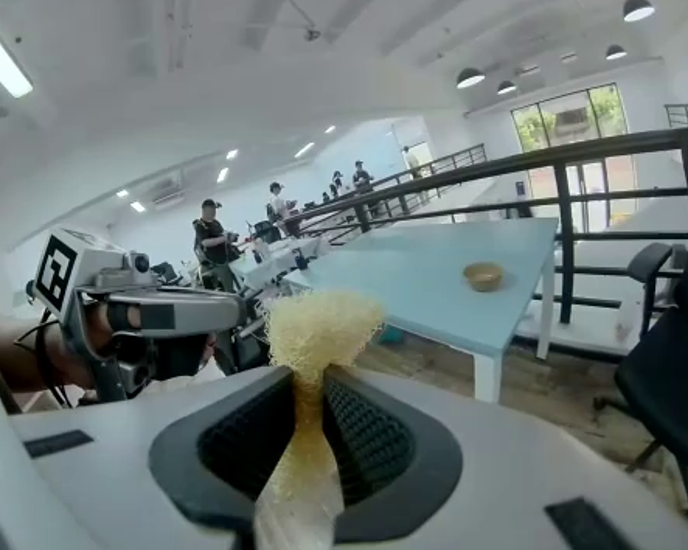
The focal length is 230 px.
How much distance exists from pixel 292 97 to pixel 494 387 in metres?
4.046

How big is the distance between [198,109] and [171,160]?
78.9 cm

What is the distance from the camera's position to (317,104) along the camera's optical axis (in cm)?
324.5

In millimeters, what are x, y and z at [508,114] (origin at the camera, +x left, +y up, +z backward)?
(-4691, 4202, -4966)

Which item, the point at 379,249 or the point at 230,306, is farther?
the point at 379,249

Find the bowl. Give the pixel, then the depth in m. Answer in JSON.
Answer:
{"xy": [485, 275], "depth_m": 0.658}

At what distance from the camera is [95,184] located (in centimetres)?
162.3

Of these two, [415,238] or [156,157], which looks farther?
[156,157]

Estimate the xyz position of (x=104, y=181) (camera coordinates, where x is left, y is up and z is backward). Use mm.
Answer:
(2699, 1029, -1689)

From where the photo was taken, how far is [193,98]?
210.4 cm

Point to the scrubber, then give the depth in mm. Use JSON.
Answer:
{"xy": [314, 323], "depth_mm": 101}

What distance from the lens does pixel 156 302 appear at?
13.9cm

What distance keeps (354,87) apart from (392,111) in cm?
106.0

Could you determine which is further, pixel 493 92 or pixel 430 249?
pixel 493 92

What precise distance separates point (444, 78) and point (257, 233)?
608.2cm

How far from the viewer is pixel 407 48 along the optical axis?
3.435 meters

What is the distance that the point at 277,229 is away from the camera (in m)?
3.400

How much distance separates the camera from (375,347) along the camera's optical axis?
69.08 inches

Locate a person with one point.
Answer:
[210,230]

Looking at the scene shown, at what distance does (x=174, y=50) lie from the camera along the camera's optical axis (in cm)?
148.4
